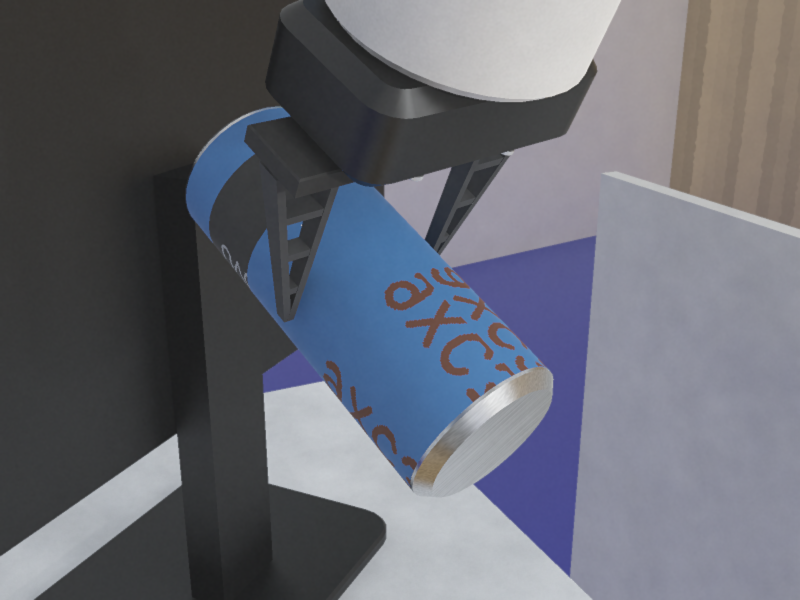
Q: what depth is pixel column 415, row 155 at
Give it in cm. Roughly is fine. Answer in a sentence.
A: The distance between the lens and pixel column 415, row 155 is 22cm.
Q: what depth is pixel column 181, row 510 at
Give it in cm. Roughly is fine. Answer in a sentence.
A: The distance between the lens and pixel column 181, row 510 is 68cm.
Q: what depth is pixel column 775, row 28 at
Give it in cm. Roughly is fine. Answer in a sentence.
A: The distance between the lens and pixel column 775, row 28 is 379cm.
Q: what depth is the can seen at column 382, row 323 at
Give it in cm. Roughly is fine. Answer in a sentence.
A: The distance between the lens and the can seen at column 382, row 323 is 26cm.
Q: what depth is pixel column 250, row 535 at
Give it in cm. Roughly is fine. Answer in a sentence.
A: The distance between the lens and pixel column 250, row 535 is 60cm.
